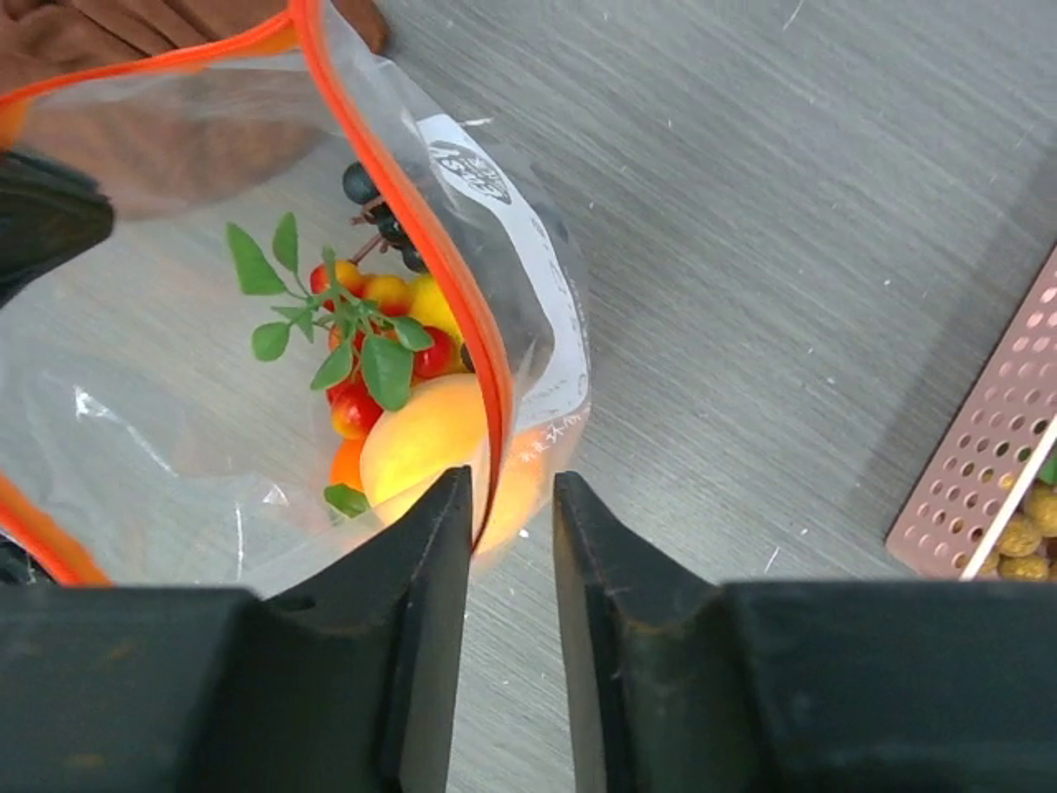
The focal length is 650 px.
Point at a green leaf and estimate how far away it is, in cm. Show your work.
Pixel: (387, 362)
Edges: (386, 337), (386, 408)
Span in pixels = 408 - 337 = 71 px
Real span ≈ 2.9 cm
Distance = focal length * real span / span in pixels = 650 * 2.9 / 71 = 26.5 cm
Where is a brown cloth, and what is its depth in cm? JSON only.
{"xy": [170, 152], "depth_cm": 37.2}
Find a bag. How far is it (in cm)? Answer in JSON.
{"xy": [167, 458], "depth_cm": 39.7}
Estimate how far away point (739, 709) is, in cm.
3.7
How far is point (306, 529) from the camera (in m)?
0.398
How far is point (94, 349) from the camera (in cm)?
39.1
